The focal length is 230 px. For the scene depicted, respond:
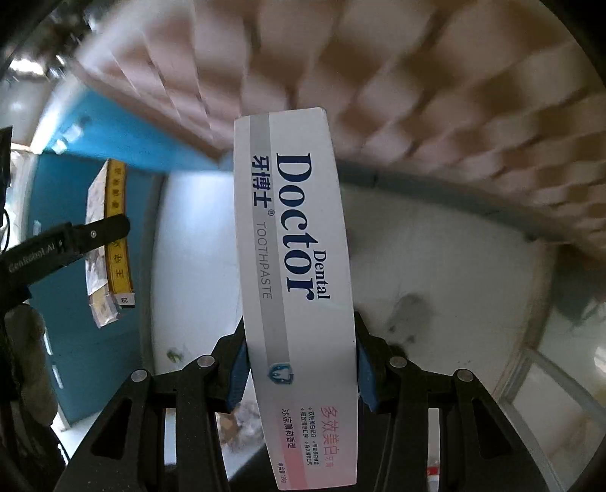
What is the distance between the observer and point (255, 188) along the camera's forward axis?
92 mm

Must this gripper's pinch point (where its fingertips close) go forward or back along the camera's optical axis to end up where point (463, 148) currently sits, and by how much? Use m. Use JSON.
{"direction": "forward", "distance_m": 0.040}

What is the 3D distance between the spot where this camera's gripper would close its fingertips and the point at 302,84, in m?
0.180

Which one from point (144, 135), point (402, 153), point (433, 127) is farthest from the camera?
point (144, 135)

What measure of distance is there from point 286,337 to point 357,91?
0.181m

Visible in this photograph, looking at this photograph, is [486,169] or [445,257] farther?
[445,257]

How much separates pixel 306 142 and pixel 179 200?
1.044 m

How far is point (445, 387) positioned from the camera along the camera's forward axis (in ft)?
0.197

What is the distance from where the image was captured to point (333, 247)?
9.1cm

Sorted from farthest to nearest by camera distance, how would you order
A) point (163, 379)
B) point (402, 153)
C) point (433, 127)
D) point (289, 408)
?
point (402, 153), point (433, 127), point (289, 408), point (163, 379)

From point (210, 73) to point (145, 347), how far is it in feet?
4.483

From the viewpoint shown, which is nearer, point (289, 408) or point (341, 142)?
point (289, 408)

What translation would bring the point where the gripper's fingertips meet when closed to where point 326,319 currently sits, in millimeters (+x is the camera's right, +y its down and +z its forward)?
(8, -12, -42)

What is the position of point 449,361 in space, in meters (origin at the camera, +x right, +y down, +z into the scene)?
(0.496, 0.360, 0.610)

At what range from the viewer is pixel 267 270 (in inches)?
3.51

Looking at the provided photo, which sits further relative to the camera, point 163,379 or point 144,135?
point 144,135

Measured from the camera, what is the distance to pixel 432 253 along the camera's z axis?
24.58 inches

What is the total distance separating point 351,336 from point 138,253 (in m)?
1.156

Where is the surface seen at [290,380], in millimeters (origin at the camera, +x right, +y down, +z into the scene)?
(-5, 51, 85)

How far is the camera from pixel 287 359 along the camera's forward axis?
86 millimetres

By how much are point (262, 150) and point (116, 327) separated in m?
1.187

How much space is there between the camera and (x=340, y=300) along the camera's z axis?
8.9cm

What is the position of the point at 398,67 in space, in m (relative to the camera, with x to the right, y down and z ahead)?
(0.064, -0.125, 0.107)

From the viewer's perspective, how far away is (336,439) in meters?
0.083

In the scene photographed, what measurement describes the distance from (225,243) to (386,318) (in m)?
0.642

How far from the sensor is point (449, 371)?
609 mm

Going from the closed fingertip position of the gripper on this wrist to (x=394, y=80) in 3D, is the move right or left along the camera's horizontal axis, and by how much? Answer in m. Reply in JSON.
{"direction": "right", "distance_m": 0.064}
